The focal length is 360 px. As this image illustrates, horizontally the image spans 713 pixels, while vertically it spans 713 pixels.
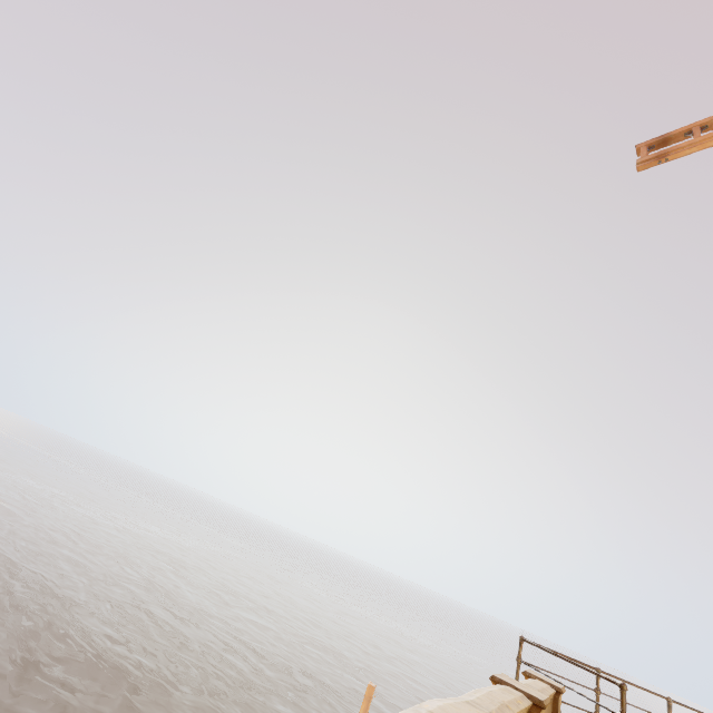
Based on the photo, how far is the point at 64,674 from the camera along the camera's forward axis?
710 inches

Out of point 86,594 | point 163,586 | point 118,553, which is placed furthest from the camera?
point 118,553

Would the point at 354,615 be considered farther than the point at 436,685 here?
Yes

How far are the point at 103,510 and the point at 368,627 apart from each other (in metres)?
54.9

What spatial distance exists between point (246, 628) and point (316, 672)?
8513 millimetres

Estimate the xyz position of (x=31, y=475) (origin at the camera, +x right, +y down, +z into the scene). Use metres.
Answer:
(-68.72, 25.11, 75.44)

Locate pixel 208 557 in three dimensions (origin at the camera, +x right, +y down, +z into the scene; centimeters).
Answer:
(-2779, 3786, 6712)

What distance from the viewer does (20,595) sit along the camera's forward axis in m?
24.0

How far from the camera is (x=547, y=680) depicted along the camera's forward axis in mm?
5555

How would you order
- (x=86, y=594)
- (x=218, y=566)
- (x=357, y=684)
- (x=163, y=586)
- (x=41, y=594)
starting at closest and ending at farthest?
(x=41, y=594), (x=86, y=594), (x=357, y=684), (x=163, y=586), (x=218, y=566)

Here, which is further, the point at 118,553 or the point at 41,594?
the point at 118,553

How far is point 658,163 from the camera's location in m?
8.89

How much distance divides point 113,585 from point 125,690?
57.8ft

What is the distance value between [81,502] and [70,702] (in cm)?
6574

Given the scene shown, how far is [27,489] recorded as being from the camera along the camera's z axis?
5894 centimetres

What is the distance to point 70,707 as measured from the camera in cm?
1603

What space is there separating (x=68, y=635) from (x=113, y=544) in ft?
101

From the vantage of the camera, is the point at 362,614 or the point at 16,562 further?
the point at 362,614

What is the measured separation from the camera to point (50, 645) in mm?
19938

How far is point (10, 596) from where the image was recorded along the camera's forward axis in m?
23.3

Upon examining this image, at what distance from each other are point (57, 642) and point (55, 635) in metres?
0.83

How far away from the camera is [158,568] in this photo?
44.9 m

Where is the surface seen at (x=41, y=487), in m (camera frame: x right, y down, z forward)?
(-58.60, 24.37, 66.38)
